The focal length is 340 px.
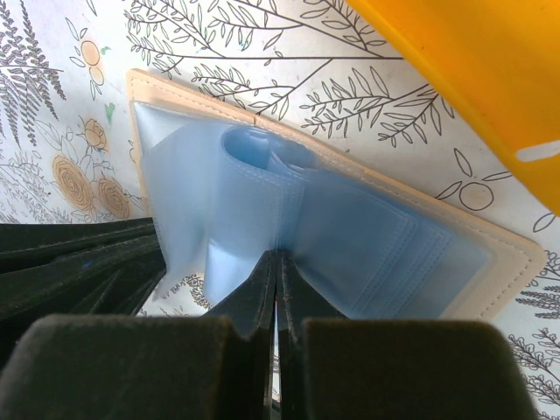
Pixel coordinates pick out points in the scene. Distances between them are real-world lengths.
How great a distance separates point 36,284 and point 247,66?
0.357ft

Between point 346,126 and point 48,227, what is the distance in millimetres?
124

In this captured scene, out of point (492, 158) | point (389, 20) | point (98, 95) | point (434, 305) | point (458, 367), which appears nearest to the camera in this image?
point (458, 367)

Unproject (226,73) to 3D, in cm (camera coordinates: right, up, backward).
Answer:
(-2.0, 5.2, -12.7)

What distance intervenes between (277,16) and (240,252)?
9.5 centimetres

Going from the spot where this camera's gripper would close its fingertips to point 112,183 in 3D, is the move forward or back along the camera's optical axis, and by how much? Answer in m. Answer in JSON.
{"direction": "forward", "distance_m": 0.050}

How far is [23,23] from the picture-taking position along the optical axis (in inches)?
6.85

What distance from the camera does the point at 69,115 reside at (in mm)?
191

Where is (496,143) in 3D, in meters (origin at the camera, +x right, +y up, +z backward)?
(0.042, 0.013, -0.065)

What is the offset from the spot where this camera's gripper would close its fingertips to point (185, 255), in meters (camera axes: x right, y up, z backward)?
(-0.045, -0.001, -0.019)

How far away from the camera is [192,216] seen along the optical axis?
15.9 centimetres

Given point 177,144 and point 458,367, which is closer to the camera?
point 458,367

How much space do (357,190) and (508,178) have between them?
0.04 m

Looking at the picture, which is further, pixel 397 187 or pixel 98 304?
pixel 98 304

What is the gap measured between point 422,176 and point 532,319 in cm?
6.0

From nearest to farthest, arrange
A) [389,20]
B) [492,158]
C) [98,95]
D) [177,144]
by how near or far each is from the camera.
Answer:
[389,20] < [492,158] < [177,144] < [98,95]

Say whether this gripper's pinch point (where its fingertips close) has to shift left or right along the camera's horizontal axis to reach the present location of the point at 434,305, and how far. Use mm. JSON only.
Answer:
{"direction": "right", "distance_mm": 56}

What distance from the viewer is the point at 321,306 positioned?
0.284 ft

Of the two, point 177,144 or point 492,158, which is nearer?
point 492,158

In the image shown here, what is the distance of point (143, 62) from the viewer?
14.5 cm

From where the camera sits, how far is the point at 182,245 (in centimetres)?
16.4

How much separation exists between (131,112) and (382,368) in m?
0.17

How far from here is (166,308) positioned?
0.24 m

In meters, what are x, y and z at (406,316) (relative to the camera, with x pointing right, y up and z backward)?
(0.048, -0.039, -0.129)

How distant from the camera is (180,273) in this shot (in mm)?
177

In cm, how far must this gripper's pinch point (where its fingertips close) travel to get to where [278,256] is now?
1.4

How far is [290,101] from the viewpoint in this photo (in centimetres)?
11.9
